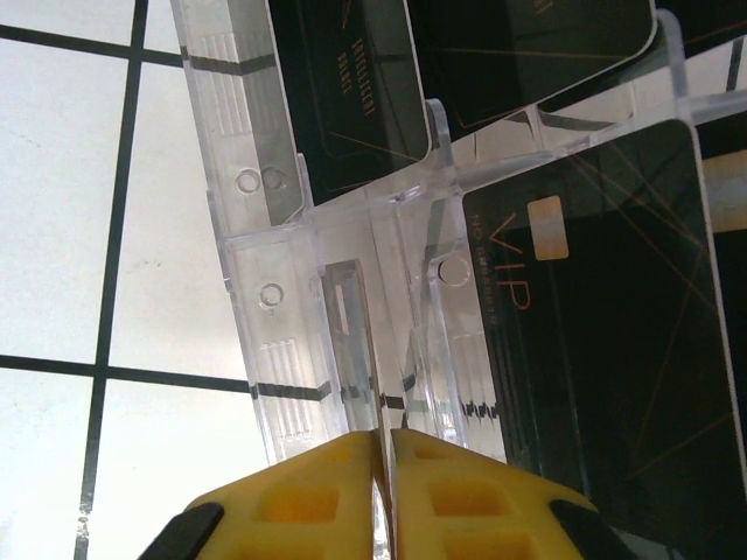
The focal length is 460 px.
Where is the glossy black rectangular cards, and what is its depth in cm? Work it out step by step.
Location: (607, 385)
Opposite edges: (576, 155), (630, 534)
Span in pixels = sqrt((630 - 576)**2 + (534 - 155)**2) = 383 px
Actual span ~ 6.6 cm
Distance from the camera = focal length * actual span / span in pixels = 460 * 6.6 / 383 = 7.9 cm
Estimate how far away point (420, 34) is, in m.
0.09
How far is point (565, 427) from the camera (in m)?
0.09
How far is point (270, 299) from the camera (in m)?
0.15
